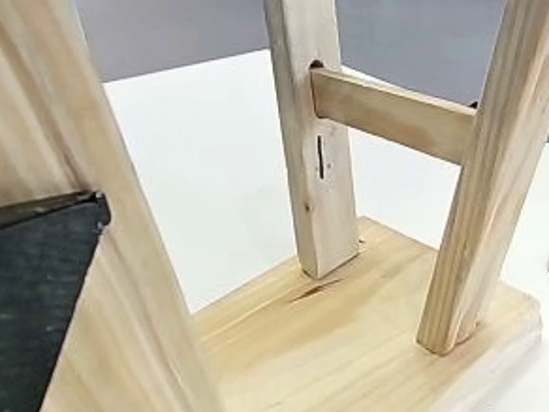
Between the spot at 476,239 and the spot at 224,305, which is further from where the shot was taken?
The spot at 224,305 is further away.

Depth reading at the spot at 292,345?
Roughly 11.8 inches from the viewpoint.

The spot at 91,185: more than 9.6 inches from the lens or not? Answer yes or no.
no

